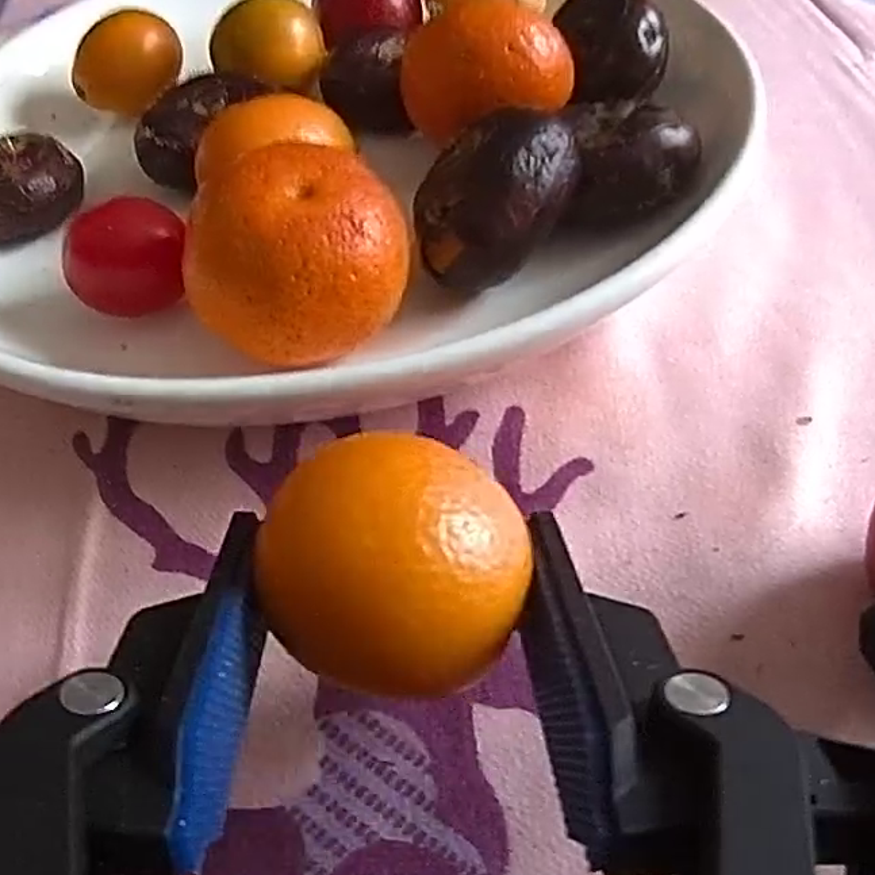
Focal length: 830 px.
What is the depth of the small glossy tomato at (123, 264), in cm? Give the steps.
True span ≈ 2.7 cm
Edge pixels: (123, 196), (123, 315)
Span in the image = 315 - 196 = 119 px
Depth = focal length * true span / span in the image = 830 * 2.7 / 119 = 18.8 cm
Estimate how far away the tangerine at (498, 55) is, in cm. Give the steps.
True span ≈ 4.4 cm
Edge pixels: (400, 85), (562, 36)
Span in the image = sqrt((562 - 400)^2 + (85 - 36)^2) = 169 px
Depth = focal length * true span / span in the image = 830 * 4.4 / 169 = 21.6 cm
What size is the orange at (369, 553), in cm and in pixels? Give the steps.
True span ≈ 3.5 cm
Edge pixels: (270, 504), (514, 625)
Span in the image = sqrt((514 - 270)^2 + (625 - 504)^2) = 272 px
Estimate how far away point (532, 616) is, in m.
0.104
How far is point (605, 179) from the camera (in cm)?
18.4
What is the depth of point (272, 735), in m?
0.130
